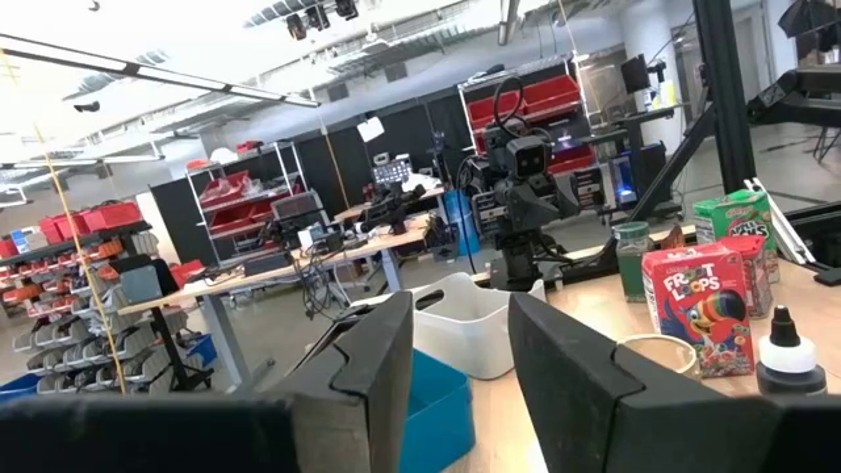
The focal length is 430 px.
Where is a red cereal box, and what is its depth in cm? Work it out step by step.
Pixel: (693, 276)
Opposite edges: (689, 247), (706, 376)
Apparent span = sqrt((706 - 689)^2 + (376 - 247)^2) = 130 px
Real span: about 12.6 cm
Depth = focal length * real span / apparent span = 430 * 12.6 / 130 = 41.7 cm
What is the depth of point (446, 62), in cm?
472.1
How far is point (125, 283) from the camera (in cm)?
240.9
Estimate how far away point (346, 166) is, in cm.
467.3
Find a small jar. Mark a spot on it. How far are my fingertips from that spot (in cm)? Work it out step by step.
Where the fingertips would meet: pixel (463, 315), depth: about 11.0 cm
Small jar: pixel (635, 243), depth: about 57.9 cm
Forward = object depth - fingertip depth = 57.9 - 11.0 = 46.9 cm
Right of the fingertips: about 27.8 cm
Down from the fingertips: about -1.5 cm
Distance = sqrt(forward^2 + right^2 + down^2) = sqrt(46.9^2 + 27.8^2 + (-1.5)^2) = 54.5 cm
